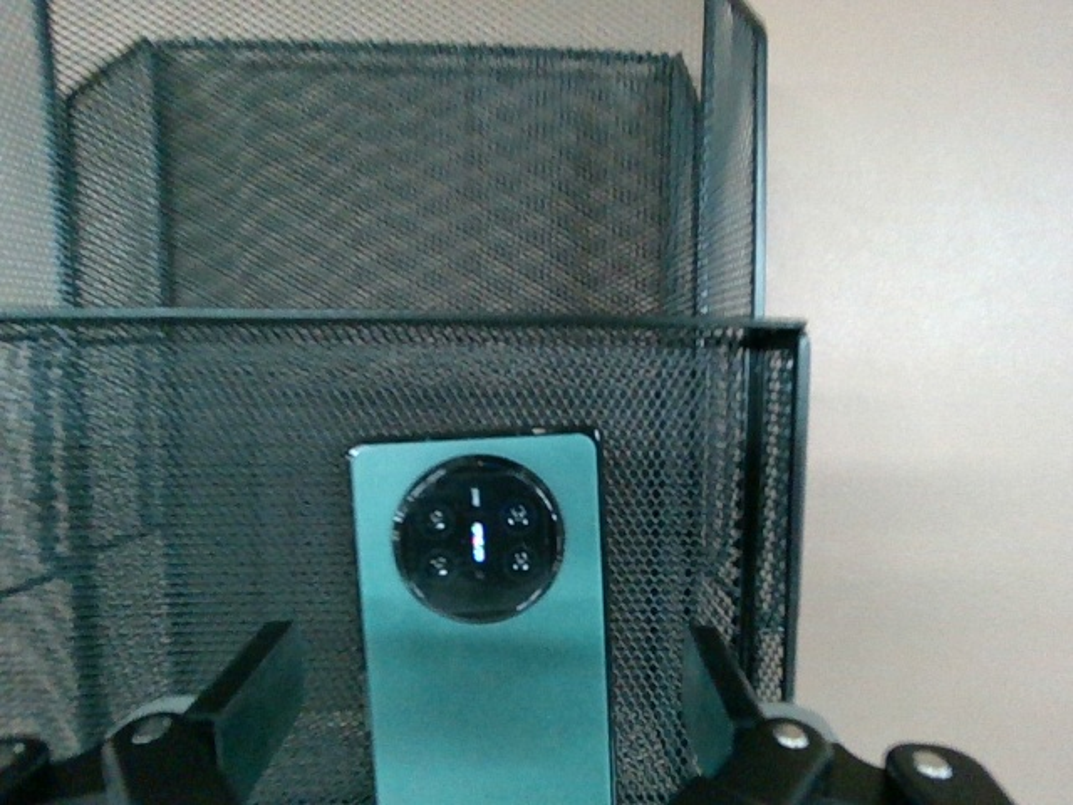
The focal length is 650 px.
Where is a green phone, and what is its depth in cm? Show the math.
Pixel: (478, 529)
Edge pixels: (363, 627), (604, 616)
Span in the image = √((604 - 363)² + (627 - 616)²) = 241 px
Actual span ≈ 6.8 cm
Depth = focal length × actual span / span in the image = 650 × 6.8 / 241 = 18.3 cm
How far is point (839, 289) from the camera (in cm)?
31.7
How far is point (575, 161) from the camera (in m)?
0.306
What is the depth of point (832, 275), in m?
0.317
